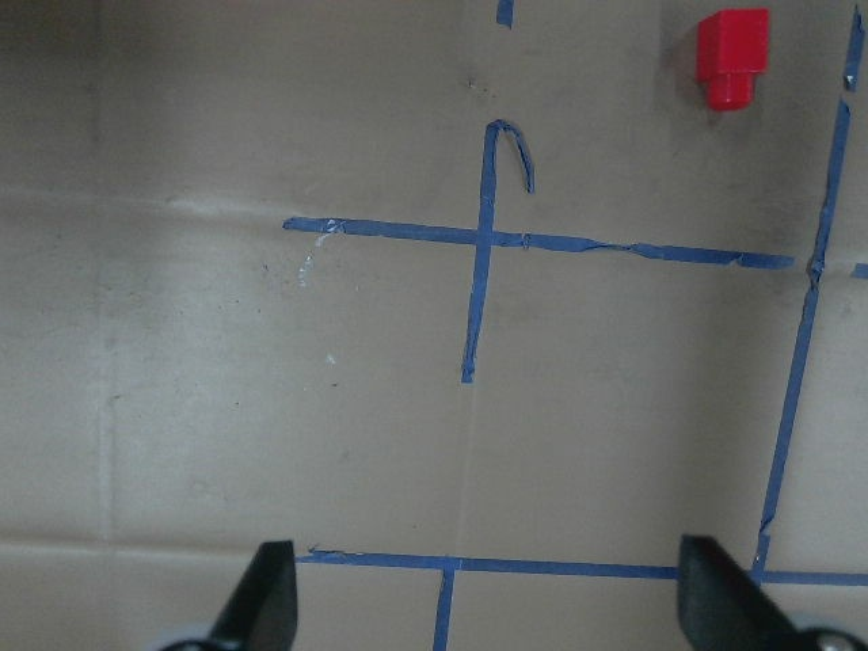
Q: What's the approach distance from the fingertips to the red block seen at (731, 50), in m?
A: approximately 0.248 metres
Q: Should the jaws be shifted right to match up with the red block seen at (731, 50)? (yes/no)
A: yes
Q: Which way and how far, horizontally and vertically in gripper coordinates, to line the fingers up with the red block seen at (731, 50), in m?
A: right: 0.167 metres and up: 0.200 metres
